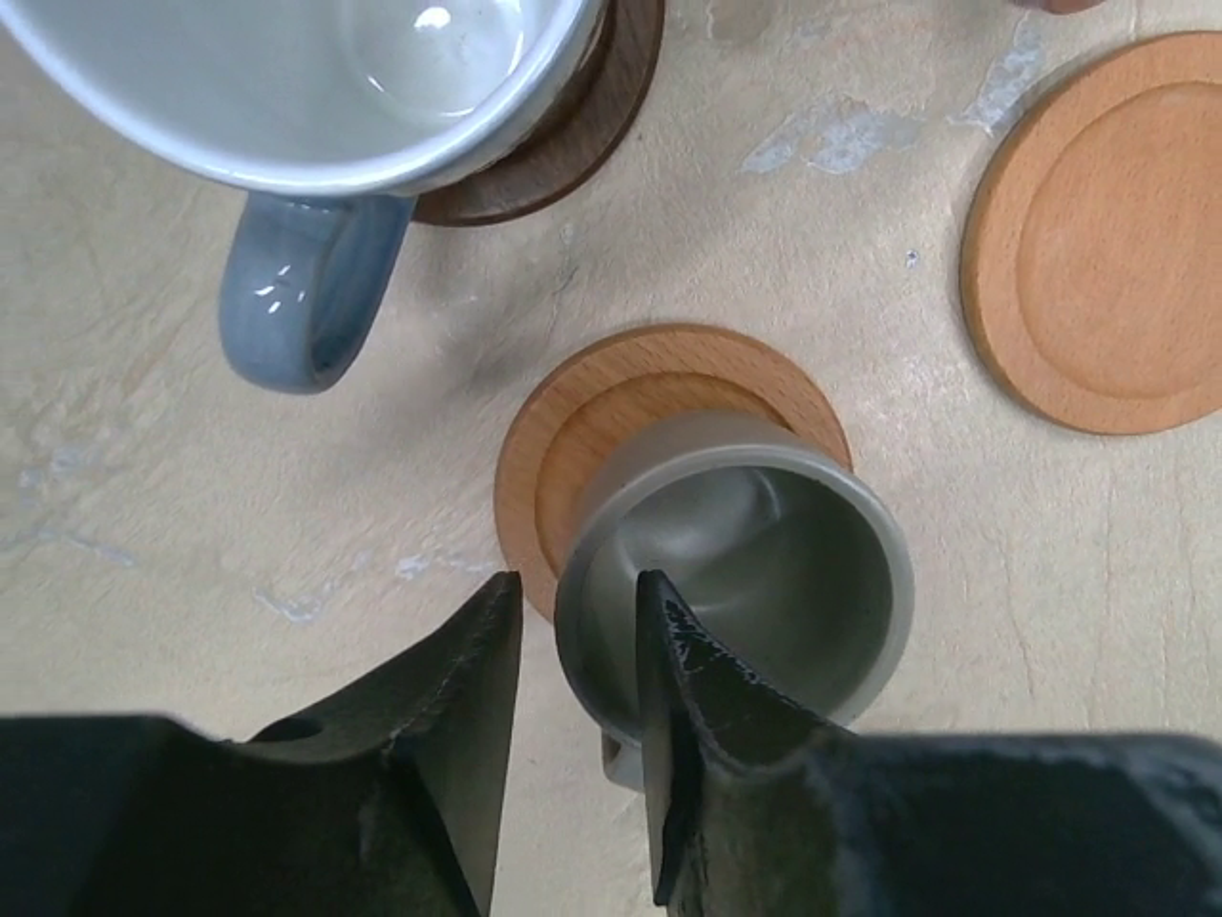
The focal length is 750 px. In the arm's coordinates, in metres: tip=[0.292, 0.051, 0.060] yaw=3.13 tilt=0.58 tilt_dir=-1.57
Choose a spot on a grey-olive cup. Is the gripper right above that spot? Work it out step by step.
Grey-olive cup: pixel (783, 553)
Where the gripper would land: (579, 589)
Offset right in the image ≈ 0.047 m
Offset up in the image ≈ -0.003 m
Image right, in the arm's axes = (cos(yaw), sin(yaw)) = (cos(3.13), sin(3.13)) = (-1.000, 0.012)
Image up, in the arm's axes = (-sin(yaw), cos(yaw)) = (-0.012, -1.000)
Move = offset right * image right + offset up * image up = 0.047 * (-1.000, 0.012) + (-0.003) * (-0.012, -1.000) = (-0.047, 0.004) m
Goal = tip + move = (0.292, 0.051) + (-0.047, 0.004) = (0.245, 0.055) m
Distance to move = sqrt((-0.047)^2 + 0.004^2) = 0.047 m
Lined up (within 0.02 m)? 0.047 >= 0.02, so no
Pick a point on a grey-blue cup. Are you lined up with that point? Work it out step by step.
Grey-blue cup: pixel (205, 104)
Where the gripper would land: (579, 589)
Offset right in the image ≈ -0.045 m
Offset up in the image ≈ 0.081 m
Image right, in the arm's axes = (cos(yaw), sin(yaw)) = (cos(3.13), sin(3.13)) = (-1.000, 0.012)
Image up, in the arm's axes = (-sin(yaw), cos(yaw)) = (-0.012, -1.000)
Move = offset right * image right + offset up * image up = -0.045 * (-1.000, 0.012) + 0.081 * (-0.012, -1.000) = (0.044, -0.082) m
Goal = tip + move = (0.292, 0.051) + (0.044, -0.082) = (0.336, -0.031) m
Distance to move = sqrt(0.044^2 + (-0.082)^2) = 0.093 m
Lined up (within 0.02 m)? 0.093 >= 0.02, so no
